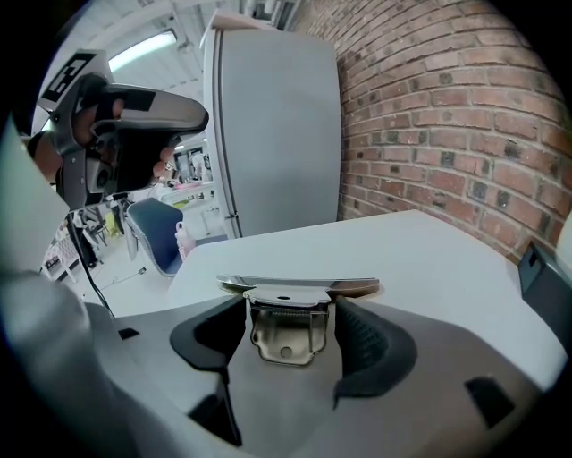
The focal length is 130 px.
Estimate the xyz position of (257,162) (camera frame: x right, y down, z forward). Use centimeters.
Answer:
(-12.1, -25.9, 49.4)

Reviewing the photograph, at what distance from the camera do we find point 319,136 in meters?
0.510

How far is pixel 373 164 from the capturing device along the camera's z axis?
483mm

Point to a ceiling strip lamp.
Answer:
[147, 50]

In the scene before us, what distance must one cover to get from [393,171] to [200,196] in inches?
64.94

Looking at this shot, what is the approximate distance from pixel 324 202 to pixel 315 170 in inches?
6.62

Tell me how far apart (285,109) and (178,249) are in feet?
3.098

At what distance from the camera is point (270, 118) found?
1.416ft

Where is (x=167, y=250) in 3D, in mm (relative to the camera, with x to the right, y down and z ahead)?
(-690, 122, 619)

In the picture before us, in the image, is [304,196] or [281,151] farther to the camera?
[304,196]

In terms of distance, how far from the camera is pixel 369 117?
1.370 ft

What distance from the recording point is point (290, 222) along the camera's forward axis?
65.2cm

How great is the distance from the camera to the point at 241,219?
0.575m

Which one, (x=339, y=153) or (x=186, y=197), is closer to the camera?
(x=339, y=153)

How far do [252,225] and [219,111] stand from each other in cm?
48.1

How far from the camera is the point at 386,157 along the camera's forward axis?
0.414 m

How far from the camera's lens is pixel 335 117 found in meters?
0.485
